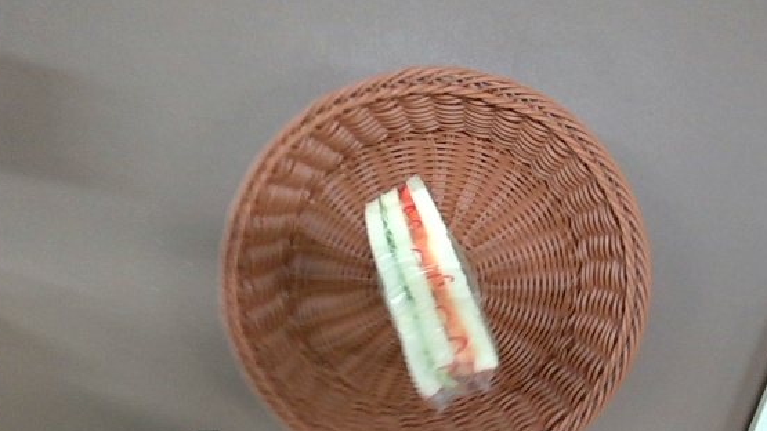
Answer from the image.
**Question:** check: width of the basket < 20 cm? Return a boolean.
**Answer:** False

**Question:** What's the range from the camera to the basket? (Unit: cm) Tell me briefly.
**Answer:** About 39.1 cm from the camera.

